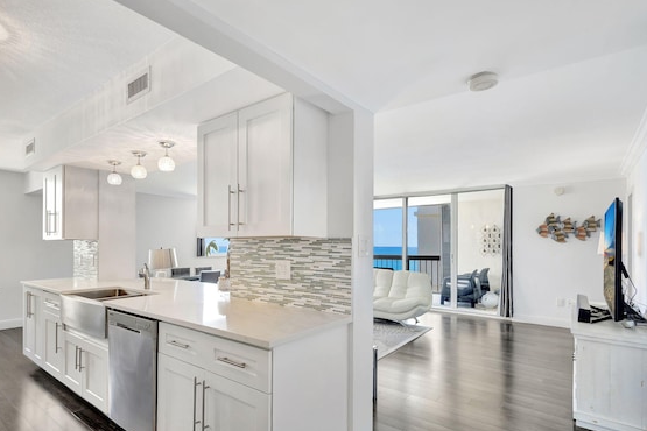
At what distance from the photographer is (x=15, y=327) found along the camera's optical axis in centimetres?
501

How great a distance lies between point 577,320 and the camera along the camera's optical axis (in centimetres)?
287

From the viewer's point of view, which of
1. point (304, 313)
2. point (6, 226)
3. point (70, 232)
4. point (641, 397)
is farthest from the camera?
point (6, 226)

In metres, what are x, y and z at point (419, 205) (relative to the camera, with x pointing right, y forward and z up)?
(1.94, 7.47, 0.19)

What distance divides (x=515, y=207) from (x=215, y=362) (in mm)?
5936

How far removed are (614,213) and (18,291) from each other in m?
7.21

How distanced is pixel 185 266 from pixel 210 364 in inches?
262

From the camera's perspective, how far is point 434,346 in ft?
14.7

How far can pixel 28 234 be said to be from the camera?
5.24 meters

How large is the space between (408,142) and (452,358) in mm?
2427

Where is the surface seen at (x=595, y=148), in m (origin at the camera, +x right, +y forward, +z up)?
(2.85, 3.98, 0.70)

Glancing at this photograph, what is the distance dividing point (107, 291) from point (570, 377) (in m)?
4.52

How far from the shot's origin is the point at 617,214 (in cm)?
273

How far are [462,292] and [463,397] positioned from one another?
13.1 ft

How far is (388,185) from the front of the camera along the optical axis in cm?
659

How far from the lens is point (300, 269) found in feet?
7.45

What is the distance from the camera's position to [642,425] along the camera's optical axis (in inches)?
95.8

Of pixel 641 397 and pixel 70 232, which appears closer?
pixel 641 397

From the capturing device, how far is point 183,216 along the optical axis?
25.8 ft

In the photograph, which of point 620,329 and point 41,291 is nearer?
point 620,329

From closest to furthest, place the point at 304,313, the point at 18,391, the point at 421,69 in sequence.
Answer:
1. the point at 421,69
2. the point at 304,313
3. the point at 18,391

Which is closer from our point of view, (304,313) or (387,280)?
(304,313)

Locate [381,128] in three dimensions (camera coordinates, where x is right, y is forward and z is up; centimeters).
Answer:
(52, 332, 78)
